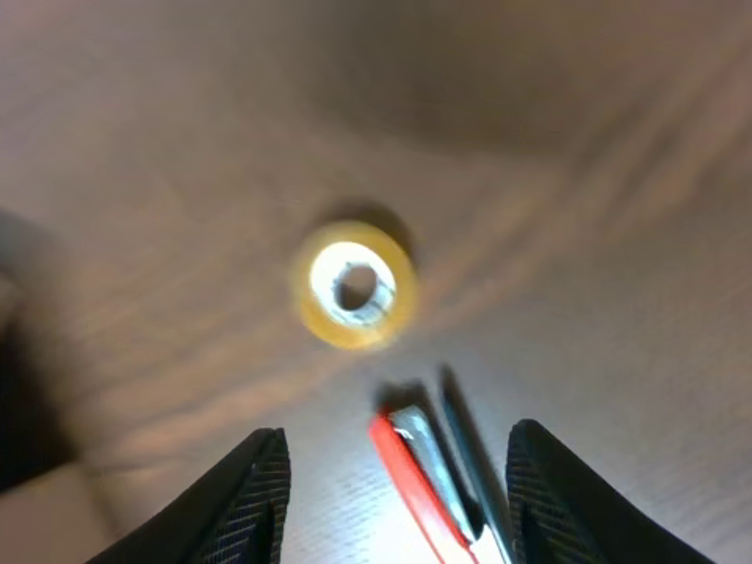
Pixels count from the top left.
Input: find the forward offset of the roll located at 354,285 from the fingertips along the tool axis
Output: Close to 150 mm.
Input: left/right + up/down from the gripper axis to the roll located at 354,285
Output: Move 21 mm to the left and 33 mm down.
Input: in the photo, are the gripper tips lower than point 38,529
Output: No.
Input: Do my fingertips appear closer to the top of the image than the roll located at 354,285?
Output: No.
